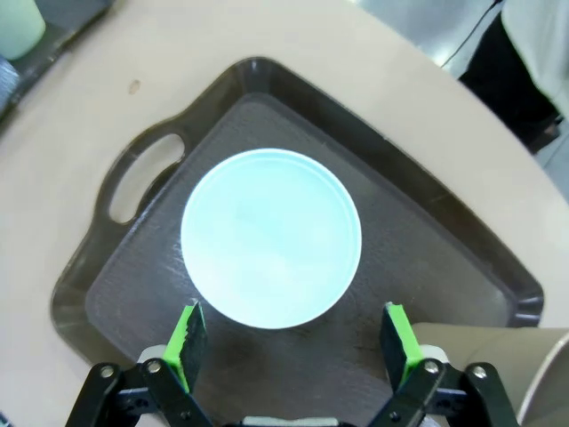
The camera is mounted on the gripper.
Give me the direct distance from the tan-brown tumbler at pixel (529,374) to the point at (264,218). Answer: 169mm.
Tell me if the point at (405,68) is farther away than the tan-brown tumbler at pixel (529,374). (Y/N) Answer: Y.
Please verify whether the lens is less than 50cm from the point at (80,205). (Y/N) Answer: Y.
